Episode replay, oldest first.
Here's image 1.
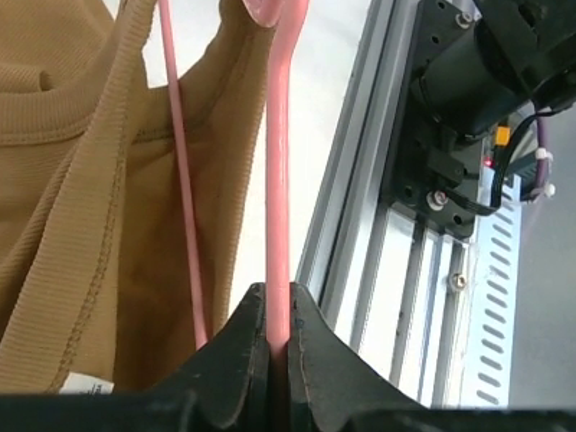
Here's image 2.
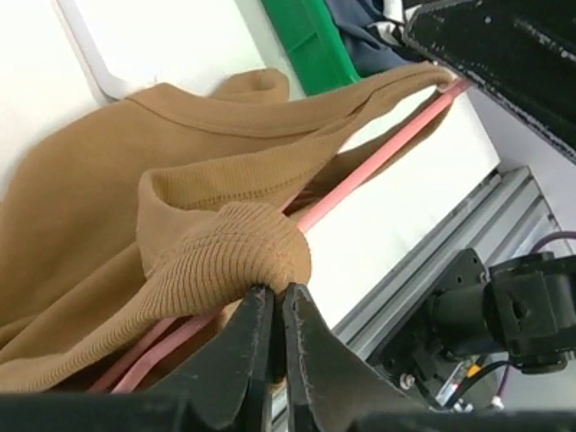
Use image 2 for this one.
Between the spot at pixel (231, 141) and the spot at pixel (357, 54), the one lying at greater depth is the spot at pixel (357, 54).
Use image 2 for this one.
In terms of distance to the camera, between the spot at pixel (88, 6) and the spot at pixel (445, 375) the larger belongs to the spot at pixel (445, 375).
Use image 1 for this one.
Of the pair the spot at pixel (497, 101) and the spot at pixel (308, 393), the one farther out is the spot at pixel (497, 101).
